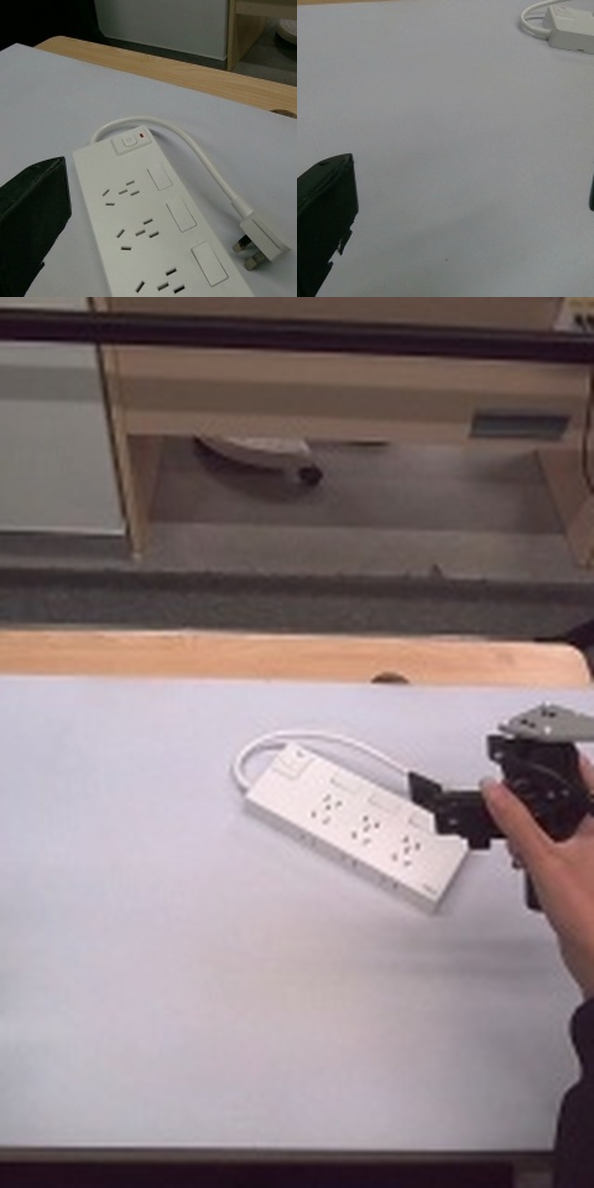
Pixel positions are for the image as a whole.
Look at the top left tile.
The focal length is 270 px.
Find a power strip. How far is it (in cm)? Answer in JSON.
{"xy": [146, 226], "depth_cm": 21.3}
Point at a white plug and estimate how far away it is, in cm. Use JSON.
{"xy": [260, 245], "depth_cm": 18.9}
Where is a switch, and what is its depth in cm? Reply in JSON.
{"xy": [129, 142], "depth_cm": 28.0}
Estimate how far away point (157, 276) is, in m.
0.186
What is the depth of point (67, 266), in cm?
22.1
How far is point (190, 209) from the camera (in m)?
0.220
